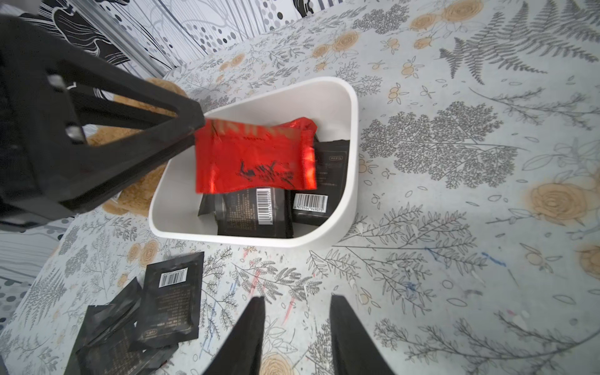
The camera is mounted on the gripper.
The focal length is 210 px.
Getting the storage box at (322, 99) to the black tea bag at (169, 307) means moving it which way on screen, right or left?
left
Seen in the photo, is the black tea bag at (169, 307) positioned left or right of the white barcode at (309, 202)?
left
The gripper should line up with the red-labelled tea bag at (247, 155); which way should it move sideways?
left
